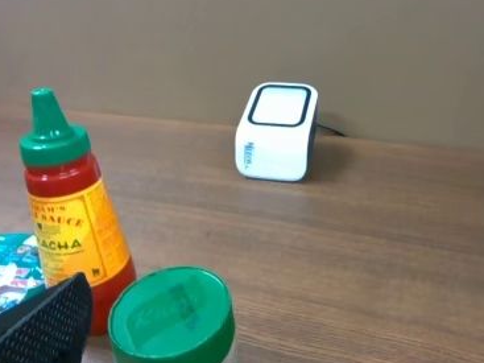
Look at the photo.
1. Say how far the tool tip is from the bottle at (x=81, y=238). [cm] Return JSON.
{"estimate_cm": 24}
